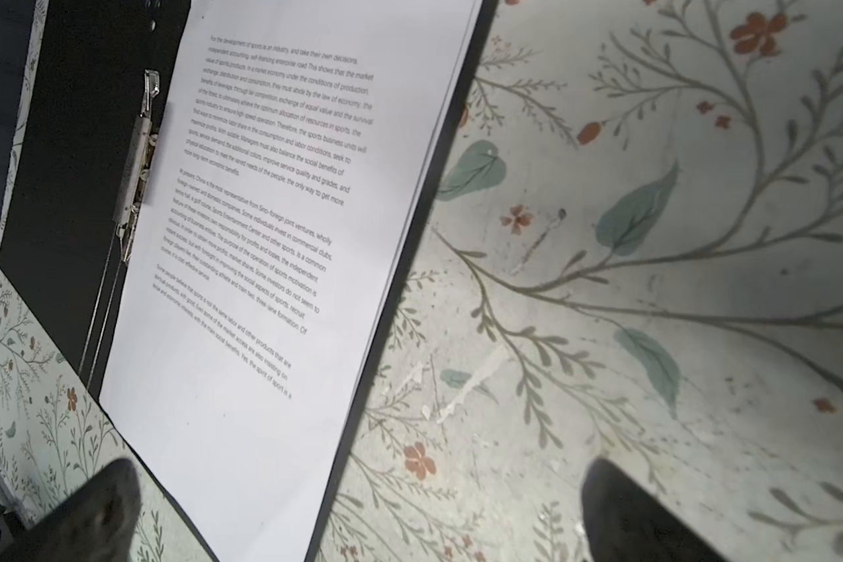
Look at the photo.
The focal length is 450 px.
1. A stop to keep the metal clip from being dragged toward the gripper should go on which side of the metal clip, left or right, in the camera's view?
right
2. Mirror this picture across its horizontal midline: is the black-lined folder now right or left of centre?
left
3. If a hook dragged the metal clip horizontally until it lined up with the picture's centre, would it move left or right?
right
